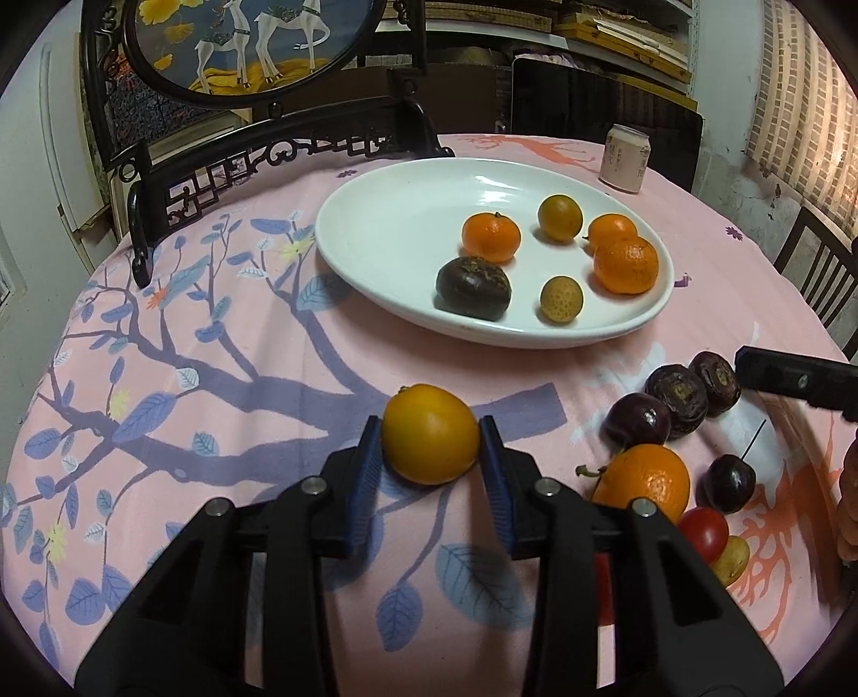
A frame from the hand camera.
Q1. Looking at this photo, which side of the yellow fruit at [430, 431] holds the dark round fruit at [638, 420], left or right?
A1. right

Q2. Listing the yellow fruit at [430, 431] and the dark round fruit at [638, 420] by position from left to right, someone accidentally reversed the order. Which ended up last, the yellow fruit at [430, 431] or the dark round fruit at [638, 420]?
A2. the yellow fruit

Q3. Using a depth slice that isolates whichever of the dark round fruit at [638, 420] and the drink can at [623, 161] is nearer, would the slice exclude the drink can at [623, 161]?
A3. yes

